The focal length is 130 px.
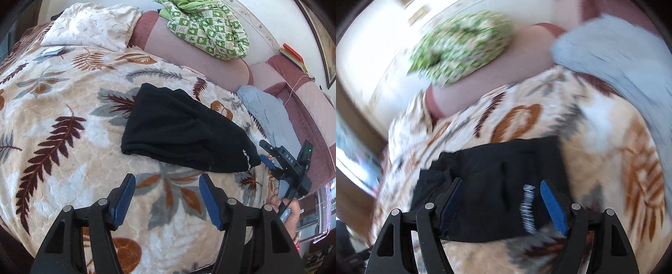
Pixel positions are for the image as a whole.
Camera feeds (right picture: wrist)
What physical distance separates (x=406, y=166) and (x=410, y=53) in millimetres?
557

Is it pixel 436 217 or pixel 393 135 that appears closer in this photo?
pixel 436 217

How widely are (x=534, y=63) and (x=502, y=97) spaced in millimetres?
209

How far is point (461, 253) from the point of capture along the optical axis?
148 mm

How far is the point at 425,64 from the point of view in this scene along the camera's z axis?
44.3cm

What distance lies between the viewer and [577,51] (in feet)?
0.781

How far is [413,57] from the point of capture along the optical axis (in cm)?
41.0

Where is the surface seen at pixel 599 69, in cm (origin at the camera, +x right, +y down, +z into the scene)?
(21.0, -16.3, 18.2)

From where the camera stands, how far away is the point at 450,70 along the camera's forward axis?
1.415 feet

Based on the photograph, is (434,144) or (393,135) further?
(393,135)

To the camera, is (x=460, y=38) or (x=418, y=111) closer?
(x=460, y=38)

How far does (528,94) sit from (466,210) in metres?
0.345

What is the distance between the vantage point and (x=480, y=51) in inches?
13.71

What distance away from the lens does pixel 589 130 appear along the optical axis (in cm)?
19.1

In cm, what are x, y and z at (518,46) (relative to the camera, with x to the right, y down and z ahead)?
(6.6, -39.7, 40.5)

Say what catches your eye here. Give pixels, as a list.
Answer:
- pants (491,166)

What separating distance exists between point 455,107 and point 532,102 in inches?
15.33

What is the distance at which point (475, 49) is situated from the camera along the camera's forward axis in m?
0.333
